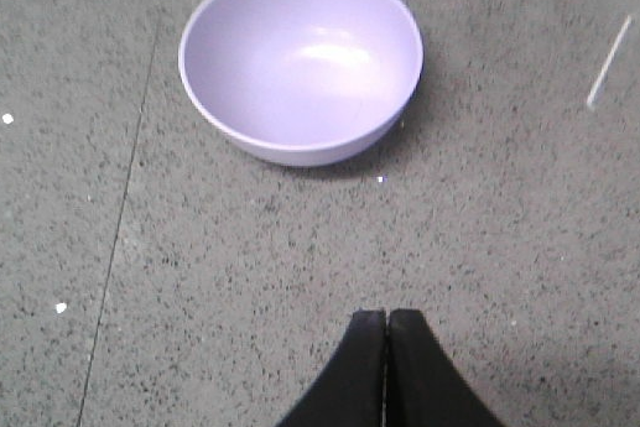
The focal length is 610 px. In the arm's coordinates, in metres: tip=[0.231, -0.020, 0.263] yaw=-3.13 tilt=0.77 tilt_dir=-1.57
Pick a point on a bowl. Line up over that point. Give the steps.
Bowl: pixel (301, 62)
Where the gripper would land: (374, 418)
Offset right in the picture ≈ -0.050 m
Offset up in the picture ≈ 0.213 m
Picture right, in the arm's axes = (cos(yaw), sin(yaw)) = (cos(-3.13), sin(-3.13)) = (-1.000, -0.012)
Picture up, in the arm's axes = (-sin(yaw), cos(yaw)) = (0.012, -1.000)
Move = offset right × picture right + offset up × picture up = -0.050 × (-1.000, -0.012) + 0.213 × (0.012, -1.000) = (0.053, -0.212) m
Target = tip + move = (0.231, -0.020) + (0.053, -0.212) = (0.284, -0.232) m
Distance to move = √(0.053² + (-0.212)²) = 0.219 m
Lined up to begin with (within 0.02 m)? 0.219 ≥ 0.02, so no
